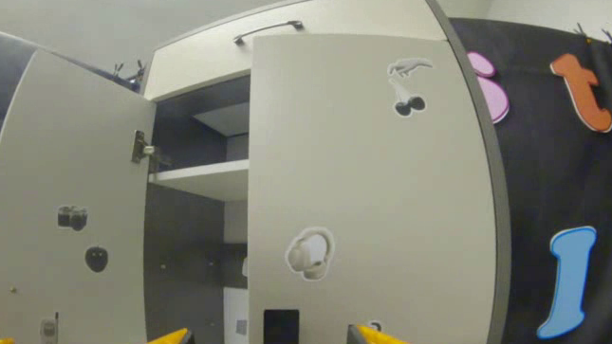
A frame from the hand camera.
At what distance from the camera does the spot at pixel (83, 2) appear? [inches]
It's 30.2in away.
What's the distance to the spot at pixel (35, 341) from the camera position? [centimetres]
It's about 20.9cm away.
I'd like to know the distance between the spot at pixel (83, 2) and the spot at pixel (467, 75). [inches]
Approximately 49.5in.
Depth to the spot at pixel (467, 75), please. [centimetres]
Roughly 31.7cm from the viewpoint.
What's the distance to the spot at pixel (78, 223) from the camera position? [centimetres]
The spot at pixel (78, 223) sits about 32.5cm away.
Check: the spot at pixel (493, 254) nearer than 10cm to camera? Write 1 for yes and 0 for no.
0
